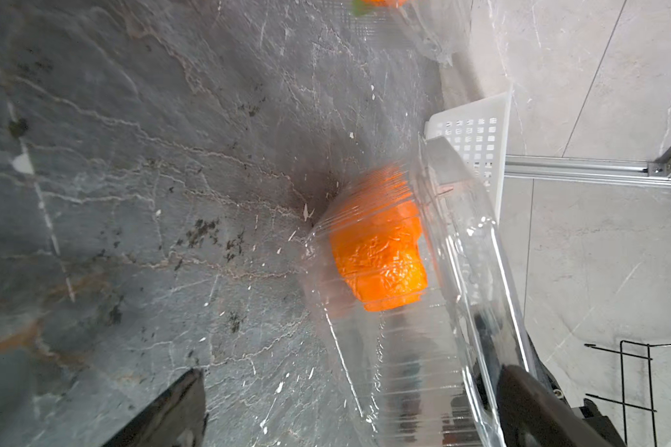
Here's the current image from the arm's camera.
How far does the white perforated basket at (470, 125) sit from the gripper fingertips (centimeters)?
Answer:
Approximately 37.9cm.
